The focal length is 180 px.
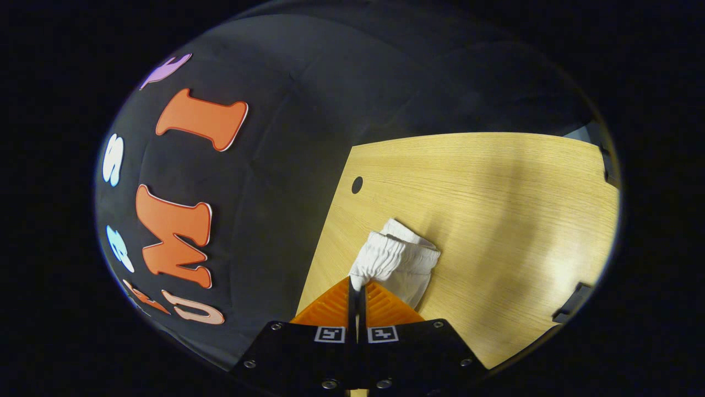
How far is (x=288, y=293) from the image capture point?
598mm

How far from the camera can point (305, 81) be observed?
16.38 inches

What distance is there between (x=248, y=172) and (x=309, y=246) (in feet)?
1.155

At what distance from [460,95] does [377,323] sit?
2.247 feet

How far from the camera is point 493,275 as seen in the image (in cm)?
13.9

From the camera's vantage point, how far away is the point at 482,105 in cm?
39.5

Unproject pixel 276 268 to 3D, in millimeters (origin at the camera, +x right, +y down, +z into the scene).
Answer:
(-277, 266, 547)

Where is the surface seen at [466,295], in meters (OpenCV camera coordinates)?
(0.140, 0.130, 0.156)

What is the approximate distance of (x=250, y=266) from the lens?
0.491 meters

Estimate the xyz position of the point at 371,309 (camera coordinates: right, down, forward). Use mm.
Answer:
(11, 76, 92)

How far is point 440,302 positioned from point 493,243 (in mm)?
113

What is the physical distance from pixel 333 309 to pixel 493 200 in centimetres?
21.8

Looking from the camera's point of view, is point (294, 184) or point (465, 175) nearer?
point (465, 175)

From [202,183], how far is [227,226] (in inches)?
6.34

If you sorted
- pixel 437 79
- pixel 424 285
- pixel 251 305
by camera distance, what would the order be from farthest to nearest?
1. pixel 251 305
2. pixel 437 79
3. pixel 424 285

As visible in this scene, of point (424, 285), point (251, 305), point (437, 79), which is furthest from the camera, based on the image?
point (251, 305)

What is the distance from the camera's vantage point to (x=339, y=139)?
54.6 centimetres

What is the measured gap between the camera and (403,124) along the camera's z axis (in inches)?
25.16

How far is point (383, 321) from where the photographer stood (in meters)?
0.078

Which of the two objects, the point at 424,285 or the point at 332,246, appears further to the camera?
the point at 332,246

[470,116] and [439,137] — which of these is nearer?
[439,137]

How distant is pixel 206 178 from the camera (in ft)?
1.169

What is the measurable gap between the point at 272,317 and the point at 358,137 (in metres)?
0.928
